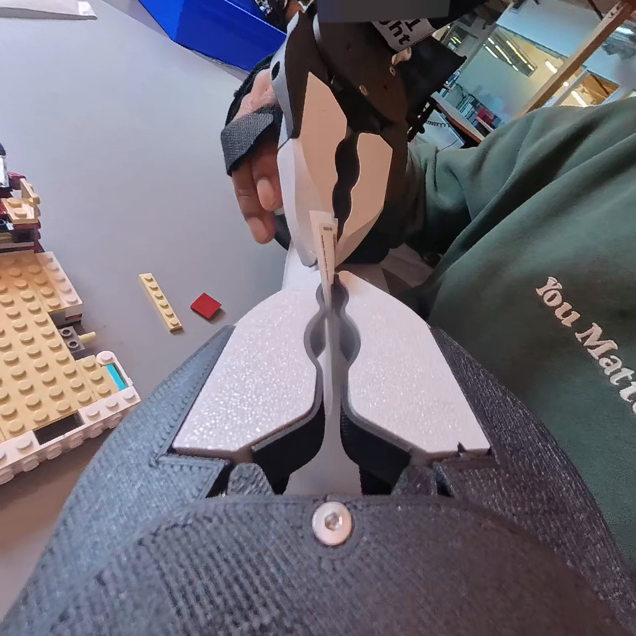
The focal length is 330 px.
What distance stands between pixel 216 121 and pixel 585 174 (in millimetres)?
426

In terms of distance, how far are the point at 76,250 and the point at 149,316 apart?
67 mm

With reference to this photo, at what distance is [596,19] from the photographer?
423.4 cm

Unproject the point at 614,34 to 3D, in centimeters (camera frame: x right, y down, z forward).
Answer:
(402.4, -386.0, 404.0)

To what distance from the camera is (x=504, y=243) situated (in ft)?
0.932

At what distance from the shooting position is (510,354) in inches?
9.85

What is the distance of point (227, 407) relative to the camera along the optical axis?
74 millimetres

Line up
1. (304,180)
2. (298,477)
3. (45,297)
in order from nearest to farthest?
(304,180)
(45,297)
(298,477)

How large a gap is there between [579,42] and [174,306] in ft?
22.737

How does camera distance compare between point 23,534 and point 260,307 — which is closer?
point 260,307

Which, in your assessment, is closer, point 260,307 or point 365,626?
point 365,626

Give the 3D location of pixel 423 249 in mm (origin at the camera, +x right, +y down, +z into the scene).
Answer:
(146, -95, 441)

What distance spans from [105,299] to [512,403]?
23.3 centimetres

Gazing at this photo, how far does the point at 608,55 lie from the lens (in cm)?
435.0

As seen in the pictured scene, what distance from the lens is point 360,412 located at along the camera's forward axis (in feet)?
0.238

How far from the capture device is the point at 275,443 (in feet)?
0.224

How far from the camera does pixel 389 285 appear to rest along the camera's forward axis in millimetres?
420

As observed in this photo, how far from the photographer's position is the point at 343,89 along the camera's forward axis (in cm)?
16.9

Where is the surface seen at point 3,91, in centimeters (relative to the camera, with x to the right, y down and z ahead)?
(-26.0, -18.9, 27.6)

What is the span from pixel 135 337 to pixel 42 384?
0.058 metres

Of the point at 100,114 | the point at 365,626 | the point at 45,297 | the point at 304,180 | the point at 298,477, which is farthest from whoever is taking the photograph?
the point at 100,114

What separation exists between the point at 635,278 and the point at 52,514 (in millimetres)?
343

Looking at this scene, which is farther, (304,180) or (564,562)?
(304,180)
